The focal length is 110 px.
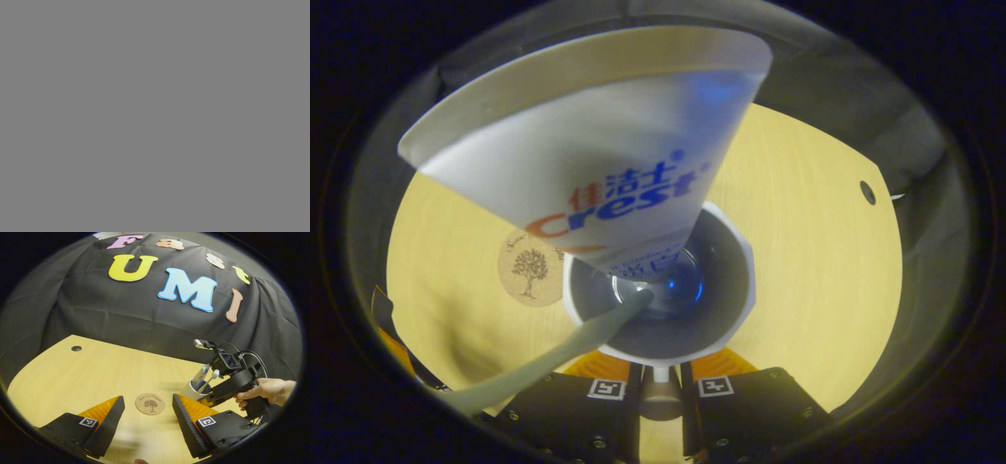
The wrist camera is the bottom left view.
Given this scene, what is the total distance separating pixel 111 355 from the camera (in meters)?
0.511

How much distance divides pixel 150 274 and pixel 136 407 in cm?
87.4

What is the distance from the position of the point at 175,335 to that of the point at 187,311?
0.751 ft

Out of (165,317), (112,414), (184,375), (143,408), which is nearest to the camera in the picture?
(112,414)

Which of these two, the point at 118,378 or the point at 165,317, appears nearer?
the point at 118,378

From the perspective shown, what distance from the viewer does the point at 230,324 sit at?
2.297ft

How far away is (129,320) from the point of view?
68.8 cm

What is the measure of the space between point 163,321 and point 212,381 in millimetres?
565

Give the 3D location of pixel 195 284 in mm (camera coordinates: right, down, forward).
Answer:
(308, -533, 587)

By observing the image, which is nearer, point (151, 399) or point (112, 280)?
point (151, 399)

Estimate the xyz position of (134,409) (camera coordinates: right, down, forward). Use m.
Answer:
(-0.061, 0.220, 0.265)

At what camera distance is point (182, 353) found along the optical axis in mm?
800

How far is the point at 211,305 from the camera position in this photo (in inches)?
25.33

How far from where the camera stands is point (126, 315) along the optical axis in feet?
2.204

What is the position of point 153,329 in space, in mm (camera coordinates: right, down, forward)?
(-12, -147, 724)

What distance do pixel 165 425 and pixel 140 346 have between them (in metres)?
0.625

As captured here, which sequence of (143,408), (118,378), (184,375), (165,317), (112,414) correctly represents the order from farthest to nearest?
(165,317) → (184,375) → (118,378) → (143,408) → (112,414)

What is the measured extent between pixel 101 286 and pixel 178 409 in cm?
87.9

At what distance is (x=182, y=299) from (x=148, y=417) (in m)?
0.777

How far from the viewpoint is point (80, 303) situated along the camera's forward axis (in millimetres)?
589

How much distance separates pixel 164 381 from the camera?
44.7cm

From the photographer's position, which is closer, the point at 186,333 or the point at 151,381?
the point at 151,381

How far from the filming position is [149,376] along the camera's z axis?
0.455 m
